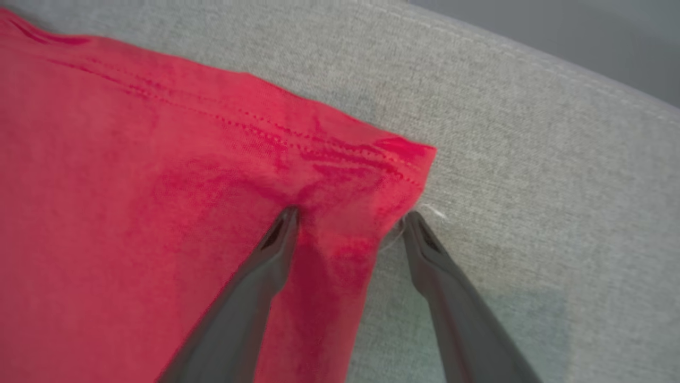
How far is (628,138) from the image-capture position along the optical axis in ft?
0.33

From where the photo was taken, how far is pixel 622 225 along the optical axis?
0.10 meters

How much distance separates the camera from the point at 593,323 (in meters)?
0.10

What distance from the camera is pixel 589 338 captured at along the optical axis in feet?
0.31

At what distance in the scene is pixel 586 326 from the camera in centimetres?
9.5

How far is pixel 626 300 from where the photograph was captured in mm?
95

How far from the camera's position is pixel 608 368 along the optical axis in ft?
0.31
